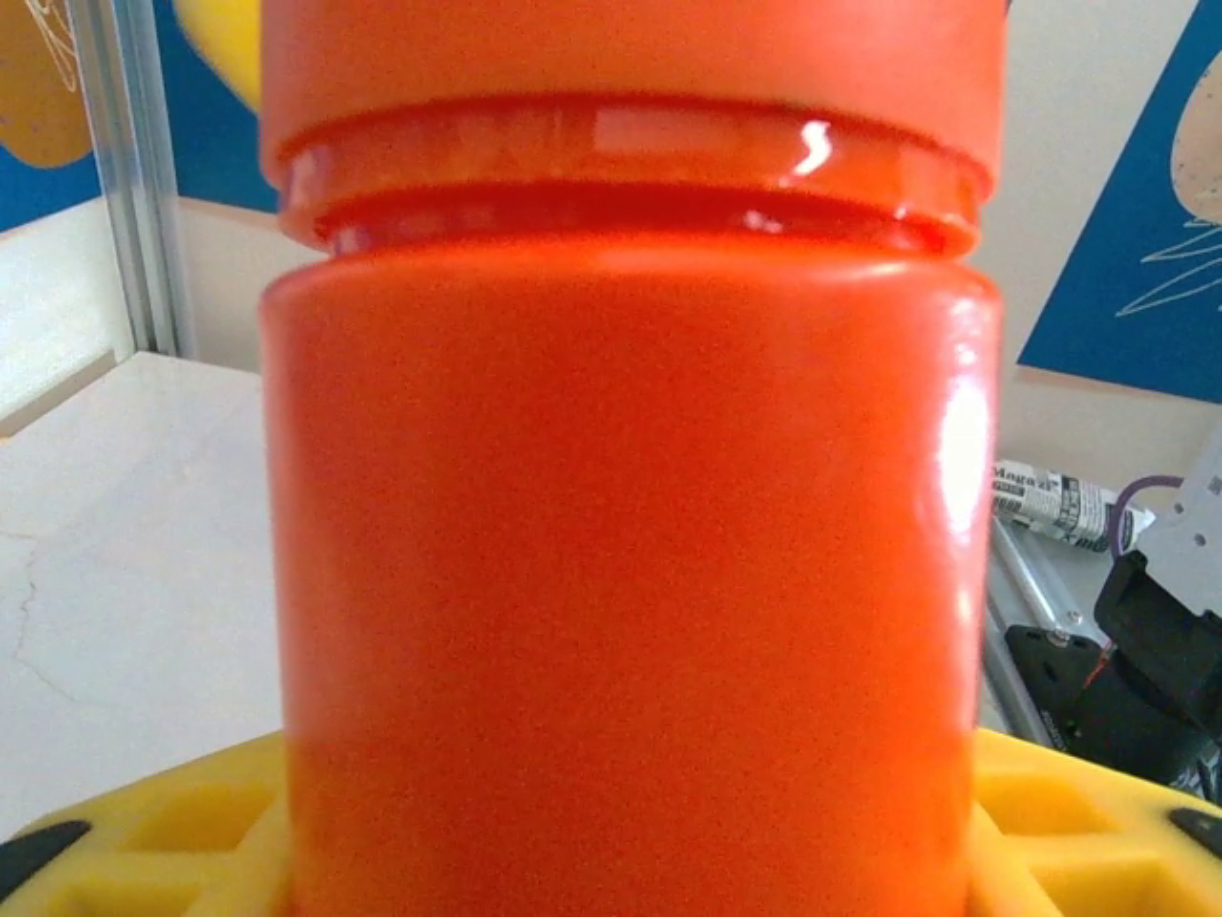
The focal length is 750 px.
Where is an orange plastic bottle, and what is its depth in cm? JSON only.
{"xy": [631, 373], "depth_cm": 4.5}
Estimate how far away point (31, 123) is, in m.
0.532
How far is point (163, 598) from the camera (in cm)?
43.8
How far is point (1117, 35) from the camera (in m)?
0.528
